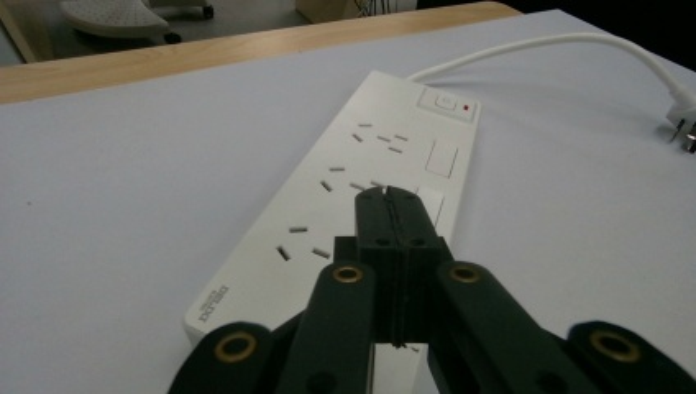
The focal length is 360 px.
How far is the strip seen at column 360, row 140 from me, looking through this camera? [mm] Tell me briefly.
207 mm.
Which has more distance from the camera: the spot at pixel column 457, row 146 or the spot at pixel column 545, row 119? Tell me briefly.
Probably the spot at pixel column 545, row 119.
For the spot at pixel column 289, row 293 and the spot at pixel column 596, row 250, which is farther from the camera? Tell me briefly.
The spot at pixel column 596, row 250 is the more distant one.
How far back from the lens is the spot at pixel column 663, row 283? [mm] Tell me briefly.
It's 192 mm away.
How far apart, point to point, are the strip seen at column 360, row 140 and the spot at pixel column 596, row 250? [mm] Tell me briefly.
About 150 mm apart.
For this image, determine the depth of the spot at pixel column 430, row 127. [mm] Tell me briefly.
I'd say 224 mm.
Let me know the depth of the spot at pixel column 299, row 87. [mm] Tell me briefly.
The camera is 283 mm from the spot at pixel column 299, row 87.
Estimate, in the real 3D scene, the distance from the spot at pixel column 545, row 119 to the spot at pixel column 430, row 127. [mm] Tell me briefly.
Around 133 mm.
